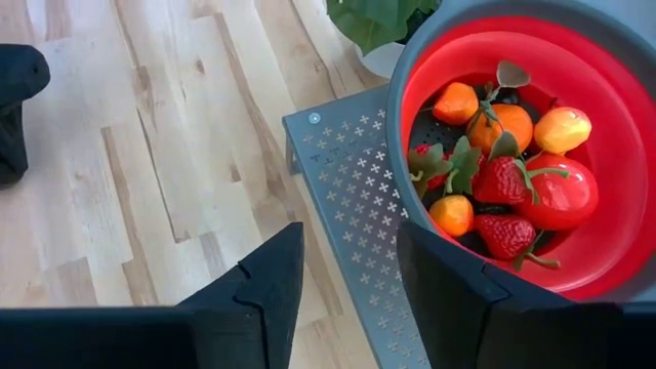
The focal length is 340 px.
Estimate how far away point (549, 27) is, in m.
0.225
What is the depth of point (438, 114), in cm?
24.7
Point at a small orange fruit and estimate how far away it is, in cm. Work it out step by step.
Position in the image: (456, 104)
Edge pixels: (444, 122), (471, 86)
Apparent size = sqrt((471 - 444)**2 + (122 - 86)**2) = 45 px
True size ~ 3.3 cm
Distance from the camera = focal length * true size / apparent size = 340 * 3.3 / 45 = 24.9 cm
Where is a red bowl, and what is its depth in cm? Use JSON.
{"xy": [602, 251], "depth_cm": 21.2}
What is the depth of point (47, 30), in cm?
39.9
